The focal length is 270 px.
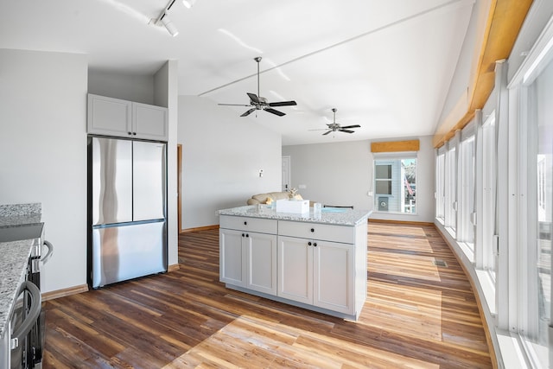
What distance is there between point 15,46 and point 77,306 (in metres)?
2.65

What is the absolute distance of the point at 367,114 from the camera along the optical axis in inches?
237

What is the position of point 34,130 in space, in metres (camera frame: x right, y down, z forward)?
(-2.49, -0.55, 2.75)

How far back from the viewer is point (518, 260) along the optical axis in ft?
5.46

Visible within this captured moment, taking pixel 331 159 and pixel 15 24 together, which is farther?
pixel 331 159

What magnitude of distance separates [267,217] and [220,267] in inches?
36.2

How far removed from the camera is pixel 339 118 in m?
6.48

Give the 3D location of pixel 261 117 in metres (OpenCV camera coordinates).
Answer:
(-0.42, -1.85, 7.41)

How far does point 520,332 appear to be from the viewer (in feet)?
5.55

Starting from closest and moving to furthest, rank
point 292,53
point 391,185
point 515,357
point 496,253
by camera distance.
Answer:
point 515,357 < point 496,253 < point 292,53 < point 391,185

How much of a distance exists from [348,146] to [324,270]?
6.67 m

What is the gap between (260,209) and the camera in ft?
9.90

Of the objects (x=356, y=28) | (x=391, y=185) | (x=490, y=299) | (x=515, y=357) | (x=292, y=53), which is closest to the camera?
(x=515, y=357)

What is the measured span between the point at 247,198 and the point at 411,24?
18.3 ft

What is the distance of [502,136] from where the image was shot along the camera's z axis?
69.7 inches

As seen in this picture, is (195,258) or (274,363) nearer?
(274,363)

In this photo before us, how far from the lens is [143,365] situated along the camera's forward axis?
5.95 feet

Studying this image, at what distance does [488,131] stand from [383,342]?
2.43m

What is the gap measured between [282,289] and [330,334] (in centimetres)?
63

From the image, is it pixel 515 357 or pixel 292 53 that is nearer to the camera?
pixel 515 357

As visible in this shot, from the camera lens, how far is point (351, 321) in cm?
236

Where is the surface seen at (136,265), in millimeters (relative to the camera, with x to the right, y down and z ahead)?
(-1780, 1030, 3381)

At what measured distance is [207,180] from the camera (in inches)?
258
